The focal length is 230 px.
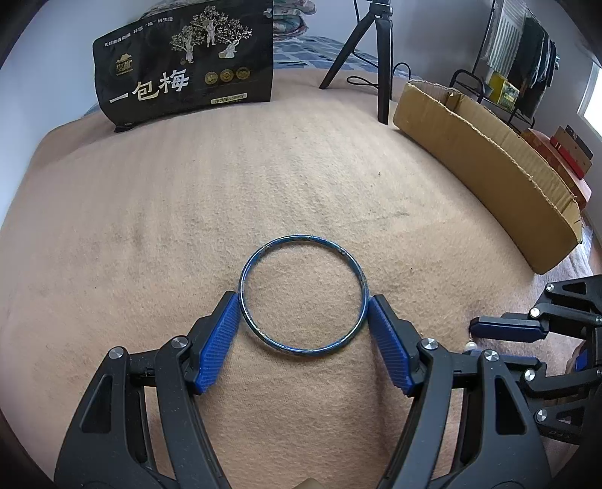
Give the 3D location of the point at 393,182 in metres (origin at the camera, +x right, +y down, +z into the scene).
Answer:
(0.078, -0.047, 0.182)

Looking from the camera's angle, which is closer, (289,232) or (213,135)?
(289,232)

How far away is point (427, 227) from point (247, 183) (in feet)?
0.45

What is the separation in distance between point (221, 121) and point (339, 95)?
183mm

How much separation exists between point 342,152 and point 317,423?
20.5cm

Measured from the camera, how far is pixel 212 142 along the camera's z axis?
19.6 centimetres

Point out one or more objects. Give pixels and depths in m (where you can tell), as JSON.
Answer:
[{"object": "black snack bag", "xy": [184, 64], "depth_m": 0.191}, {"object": "tan blanket", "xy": [263, 181], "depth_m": 0.168}, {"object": "black tripod", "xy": [380, 60], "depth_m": 0.224}, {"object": "pearl", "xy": [469, 345], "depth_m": 0.102}, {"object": "blue bangle", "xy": [304, 294]}]

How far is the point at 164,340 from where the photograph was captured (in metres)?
0.10

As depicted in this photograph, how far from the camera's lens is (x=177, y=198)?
0.15 m

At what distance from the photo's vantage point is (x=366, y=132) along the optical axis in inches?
9.05

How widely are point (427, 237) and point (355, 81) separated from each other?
34.3cm

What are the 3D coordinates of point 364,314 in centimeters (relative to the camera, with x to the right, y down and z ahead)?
(3.3, 4.0, 11.3)

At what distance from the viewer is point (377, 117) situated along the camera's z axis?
0.862 ft

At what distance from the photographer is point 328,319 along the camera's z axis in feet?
0.37

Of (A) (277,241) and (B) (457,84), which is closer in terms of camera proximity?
(A) (277,241)

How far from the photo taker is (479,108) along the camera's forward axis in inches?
9.46

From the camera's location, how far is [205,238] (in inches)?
5.33

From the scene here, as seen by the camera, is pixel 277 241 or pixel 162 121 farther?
pixel 162 121
